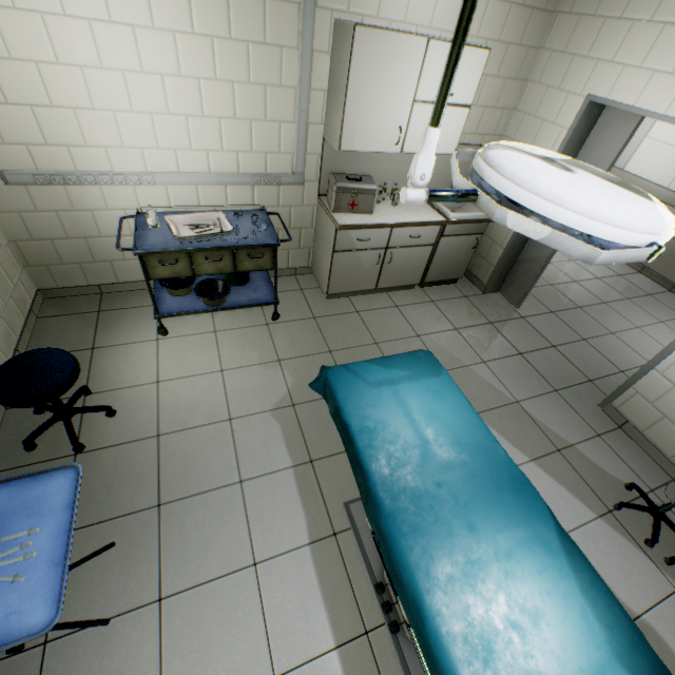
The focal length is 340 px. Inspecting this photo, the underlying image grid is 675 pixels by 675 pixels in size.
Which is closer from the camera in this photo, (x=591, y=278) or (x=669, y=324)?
(x=669, y=324)

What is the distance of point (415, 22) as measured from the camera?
2.76 meters

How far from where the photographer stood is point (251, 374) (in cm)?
294

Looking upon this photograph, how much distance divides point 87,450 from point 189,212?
80.5 inches

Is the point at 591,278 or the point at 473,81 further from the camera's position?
the point at 591,278

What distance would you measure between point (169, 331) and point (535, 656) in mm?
3229

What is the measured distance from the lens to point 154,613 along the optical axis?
1761 mm

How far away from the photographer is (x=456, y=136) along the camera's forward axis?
10.3ft

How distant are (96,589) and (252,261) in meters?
2.35

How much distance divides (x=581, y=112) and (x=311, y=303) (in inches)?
119

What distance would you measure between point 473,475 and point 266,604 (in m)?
1.34

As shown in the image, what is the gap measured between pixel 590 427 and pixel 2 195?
206 inches

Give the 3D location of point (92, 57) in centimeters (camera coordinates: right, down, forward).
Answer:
(-165, -188, 227)

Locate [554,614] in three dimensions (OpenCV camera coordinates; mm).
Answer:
(801, 1023, 1247)

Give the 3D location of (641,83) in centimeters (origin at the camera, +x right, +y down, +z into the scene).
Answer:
(232, -194, 258)

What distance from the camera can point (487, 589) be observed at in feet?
4.18

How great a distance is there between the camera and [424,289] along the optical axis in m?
4.25

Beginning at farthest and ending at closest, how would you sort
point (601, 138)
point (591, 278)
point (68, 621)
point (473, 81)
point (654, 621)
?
point (591, 278)
point (601, 138)
point (473, 81)
point (654, 621)
point (68, 621)

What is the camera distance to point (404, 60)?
101 inches

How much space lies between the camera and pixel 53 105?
7.77 ft

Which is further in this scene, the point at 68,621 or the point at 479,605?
the point at 68,621

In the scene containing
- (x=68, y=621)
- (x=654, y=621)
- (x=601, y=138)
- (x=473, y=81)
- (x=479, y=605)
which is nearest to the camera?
(x=479, y=605)

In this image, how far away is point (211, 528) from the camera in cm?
207
